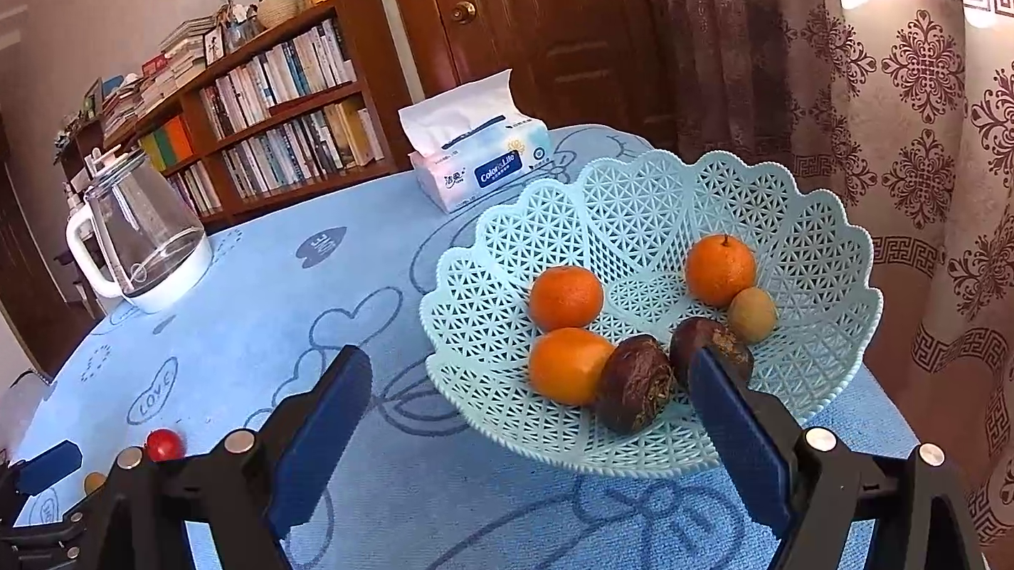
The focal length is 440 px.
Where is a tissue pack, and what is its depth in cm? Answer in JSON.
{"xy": [473, 143], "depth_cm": 41.7}
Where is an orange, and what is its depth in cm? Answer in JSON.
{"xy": [568, 358], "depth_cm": 18.4}
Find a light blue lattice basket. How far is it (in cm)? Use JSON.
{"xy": [627, 220], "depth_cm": 28.3}
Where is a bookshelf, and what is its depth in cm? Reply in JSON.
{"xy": [358, 14], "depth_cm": 109.6}
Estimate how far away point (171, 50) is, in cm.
110.8
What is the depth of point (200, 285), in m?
0.422
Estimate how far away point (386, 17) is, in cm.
124.1
